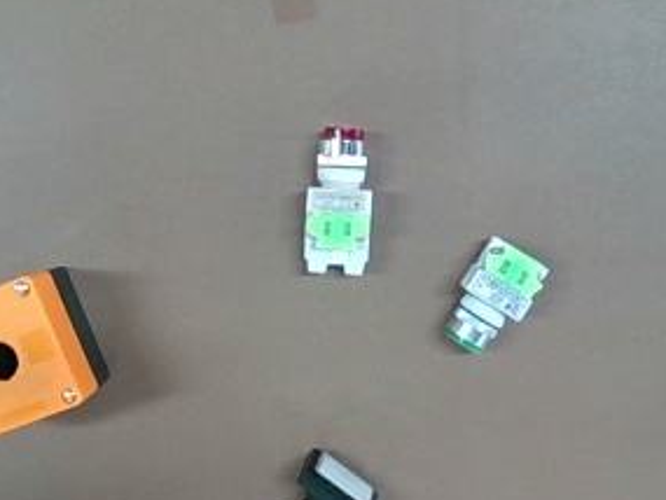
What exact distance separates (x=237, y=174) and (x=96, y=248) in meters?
0.096

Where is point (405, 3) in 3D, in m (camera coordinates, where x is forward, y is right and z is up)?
(0.530, 0.040, 0.137)

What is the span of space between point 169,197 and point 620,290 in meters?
0.273

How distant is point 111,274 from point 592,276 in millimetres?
287

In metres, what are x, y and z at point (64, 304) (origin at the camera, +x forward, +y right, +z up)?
(0.513, -0.154, -0.032)

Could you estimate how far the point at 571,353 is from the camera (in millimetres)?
546

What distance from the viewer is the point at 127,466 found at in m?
0.554

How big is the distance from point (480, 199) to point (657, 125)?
10.8cm

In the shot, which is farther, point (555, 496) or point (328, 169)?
point (555, 496)

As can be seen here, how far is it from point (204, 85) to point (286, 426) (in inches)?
8.21

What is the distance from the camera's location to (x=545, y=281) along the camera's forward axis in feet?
1.780

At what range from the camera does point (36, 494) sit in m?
0.555

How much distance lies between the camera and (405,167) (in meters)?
0.538

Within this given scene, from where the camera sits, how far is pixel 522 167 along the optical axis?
53.7 centimetres

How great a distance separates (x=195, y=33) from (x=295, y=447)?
0.252m

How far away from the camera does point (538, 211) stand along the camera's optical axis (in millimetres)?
539

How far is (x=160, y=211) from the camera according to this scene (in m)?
0.541

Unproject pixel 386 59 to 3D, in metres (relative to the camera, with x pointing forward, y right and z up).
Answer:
(0.533, 0.030, 0.107)

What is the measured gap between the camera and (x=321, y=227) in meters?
0.518
